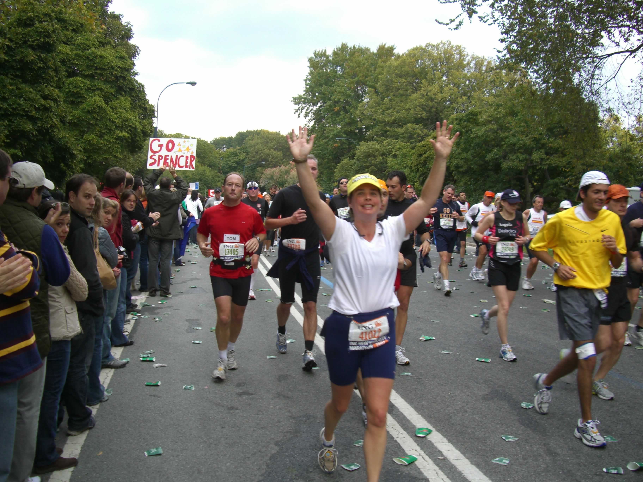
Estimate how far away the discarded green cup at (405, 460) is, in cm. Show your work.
Edge pixels: (394, 462), (417, 457)
True size: about 17.0 cm
Apparent size = sqrt((417 - 394)^2 + (462 - 457)^2) = 24 px
Focal length: about 550 px
Depth = focal length * true size / apparent size = 550 * 17.0 / 24 = 389.6 cm
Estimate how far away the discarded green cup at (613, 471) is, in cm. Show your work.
Edge pixels: (602, 469), (623, 470)
True size: about 14.4 cm
Apparent size = sqrt((623 - 602)^2 + (470 - 469)^2) = 21 px
Depth = focal length * true size / apparent size = 550 * 14.4 / 21 = 377.1 cm
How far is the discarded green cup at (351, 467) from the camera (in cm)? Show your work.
Edge pixels: (342, 467), (360, 466)
True size: about 13.0 cm
Apparent size = sqrt((360 - 342)^2 + (467 - 466)^2) = 18 px
Depth = focal length * true size / apparent size = 550 * 13.0 / 18 = 397.2 cm
